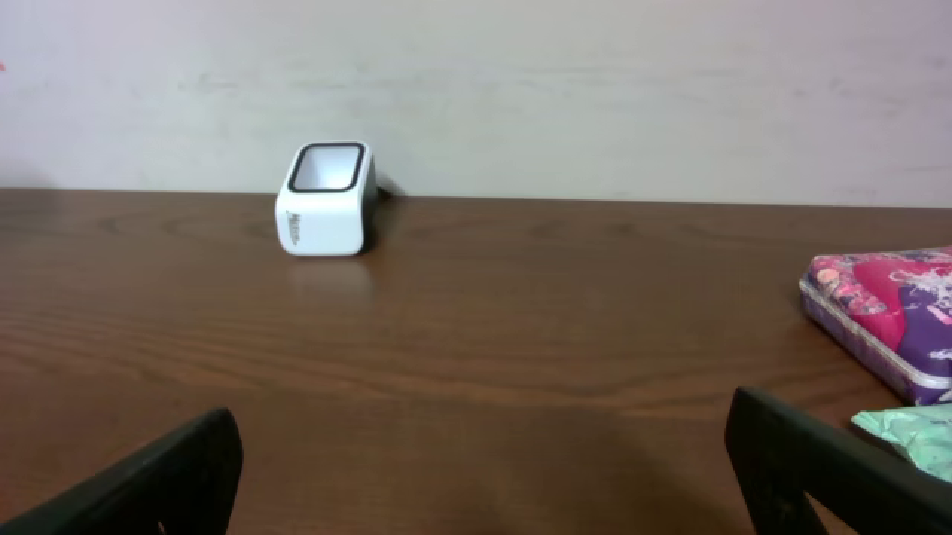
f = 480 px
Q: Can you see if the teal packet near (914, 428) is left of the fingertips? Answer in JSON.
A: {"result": false}
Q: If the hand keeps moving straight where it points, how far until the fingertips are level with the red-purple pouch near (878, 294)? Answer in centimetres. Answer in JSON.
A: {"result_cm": 22.2}
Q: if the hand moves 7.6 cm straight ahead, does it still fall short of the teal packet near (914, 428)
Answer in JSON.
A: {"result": true}
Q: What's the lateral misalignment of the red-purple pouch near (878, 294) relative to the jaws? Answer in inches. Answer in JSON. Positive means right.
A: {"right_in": 11.0}
